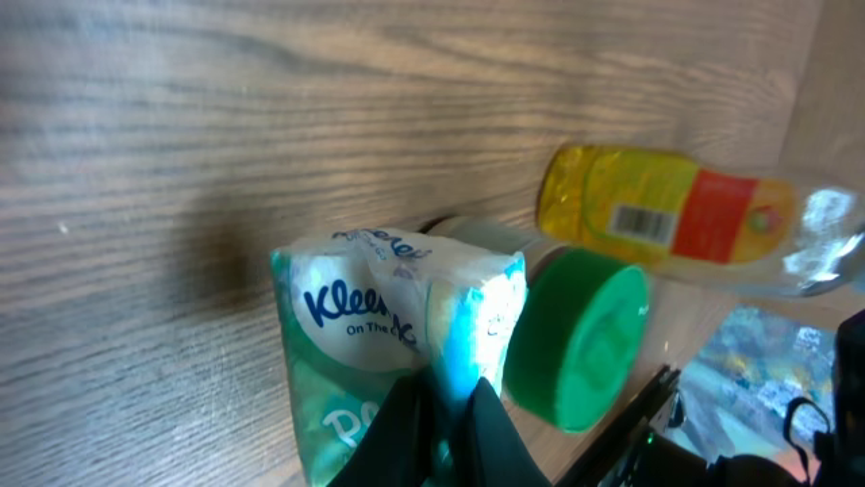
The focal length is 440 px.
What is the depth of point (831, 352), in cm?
79.2
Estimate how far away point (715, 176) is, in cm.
20.2
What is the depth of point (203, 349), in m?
0.142
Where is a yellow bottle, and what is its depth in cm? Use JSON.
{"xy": [758, 236], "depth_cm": 18.5}
